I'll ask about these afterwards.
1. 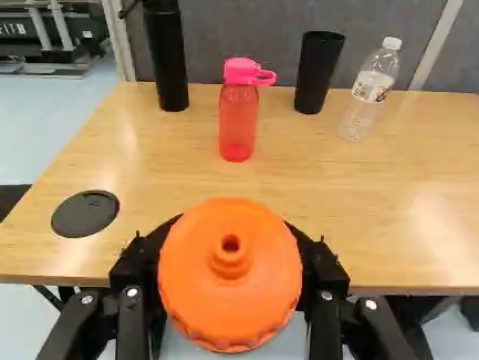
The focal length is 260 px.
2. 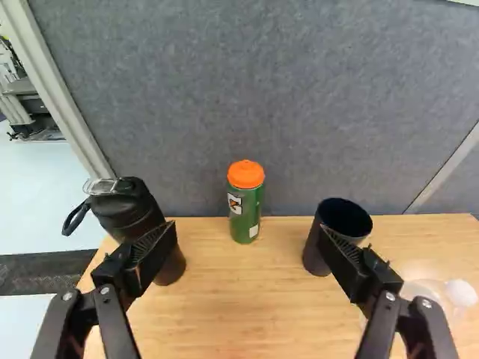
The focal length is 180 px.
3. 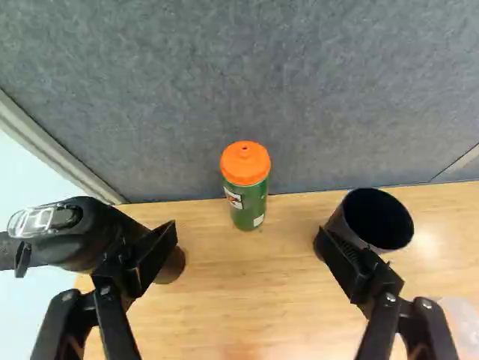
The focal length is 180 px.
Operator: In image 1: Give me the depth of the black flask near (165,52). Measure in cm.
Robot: Around 55.2 cm.
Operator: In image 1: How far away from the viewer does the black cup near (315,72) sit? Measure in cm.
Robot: Around 59.1 cm.
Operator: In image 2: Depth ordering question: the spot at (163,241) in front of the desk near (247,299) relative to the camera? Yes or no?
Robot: Yes
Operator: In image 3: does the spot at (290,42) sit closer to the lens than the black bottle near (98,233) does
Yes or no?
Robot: No
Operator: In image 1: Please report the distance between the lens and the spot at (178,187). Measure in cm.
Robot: About 44.2 cm from the camera.
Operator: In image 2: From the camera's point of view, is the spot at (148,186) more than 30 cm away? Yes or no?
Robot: Yes
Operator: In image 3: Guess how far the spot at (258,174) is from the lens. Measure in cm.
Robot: It's about 23.6 cm away.
